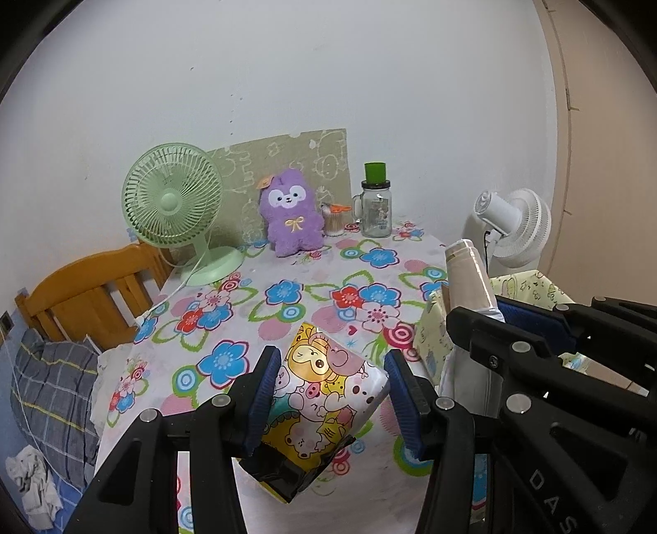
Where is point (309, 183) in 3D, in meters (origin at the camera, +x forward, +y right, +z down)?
(0.681, -0.053, -0.234)

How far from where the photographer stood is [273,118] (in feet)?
1.885

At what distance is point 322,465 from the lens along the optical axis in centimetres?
8.1

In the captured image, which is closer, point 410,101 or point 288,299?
point 288,299

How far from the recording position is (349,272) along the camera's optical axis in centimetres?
50.8

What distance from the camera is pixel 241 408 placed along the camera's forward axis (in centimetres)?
6.9

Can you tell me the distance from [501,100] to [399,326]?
95.4 cm

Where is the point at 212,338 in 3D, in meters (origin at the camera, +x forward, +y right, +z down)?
(0.378, -0.193, 0.115)

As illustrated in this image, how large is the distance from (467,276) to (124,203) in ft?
1.814

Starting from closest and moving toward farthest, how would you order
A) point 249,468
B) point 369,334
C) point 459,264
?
1. point 249,468
2. point 459,264
3. point 369,334

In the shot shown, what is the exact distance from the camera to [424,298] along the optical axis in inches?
16.14

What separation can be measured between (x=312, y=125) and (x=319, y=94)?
3.58 inches

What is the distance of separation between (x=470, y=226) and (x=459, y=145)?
12.56 inches

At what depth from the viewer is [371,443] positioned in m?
0.213

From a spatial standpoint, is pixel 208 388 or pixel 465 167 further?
pixel 465 167

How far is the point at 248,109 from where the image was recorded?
54.7cm

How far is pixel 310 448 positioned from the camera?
82mm

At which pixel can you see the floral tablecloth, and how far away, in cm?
(286, 296), 46.0 cm
